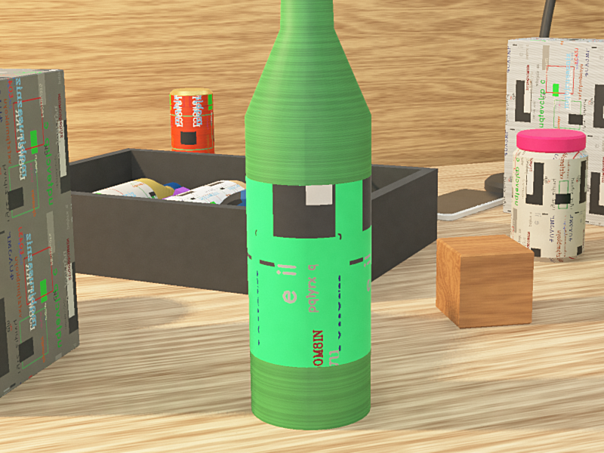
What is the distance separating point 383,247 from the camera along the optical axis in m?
1.014

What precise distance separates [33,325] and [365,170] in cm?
26.6

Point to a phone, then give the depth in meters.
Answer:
(466, 203), 1.293 meters

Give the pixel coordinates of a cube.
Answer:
[484,281]

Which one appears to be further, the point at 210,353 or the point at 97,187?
the point at 97,187

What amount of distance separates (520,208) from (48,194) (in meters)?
0.477

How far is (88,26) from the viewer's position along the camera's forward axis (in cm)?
142.3

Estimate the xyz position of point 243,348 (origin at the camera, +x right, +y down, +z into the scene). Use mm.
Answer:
(-43, 90, 819)

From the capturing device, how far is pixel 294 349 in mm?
659

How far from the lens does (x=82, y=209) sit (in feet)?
3.337

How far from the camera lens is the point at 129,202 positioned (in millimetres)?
993

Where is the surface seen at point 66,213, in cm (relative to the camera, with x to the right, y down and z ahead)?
(-17.0, -0.9, 79.8)

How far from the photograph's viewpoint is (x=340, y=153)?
637 millimetres

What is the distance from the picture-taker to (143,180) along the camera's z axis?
3.842 ft

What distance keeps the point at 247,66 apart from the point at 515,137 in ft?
1.380

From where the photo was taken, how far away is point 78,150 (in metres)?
1.450

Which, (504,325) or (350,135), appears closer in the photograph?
(350,135)

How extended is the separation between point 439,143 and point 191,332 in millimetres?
847

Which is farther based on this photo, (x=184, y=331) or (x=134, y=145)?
(x=134, y=145)
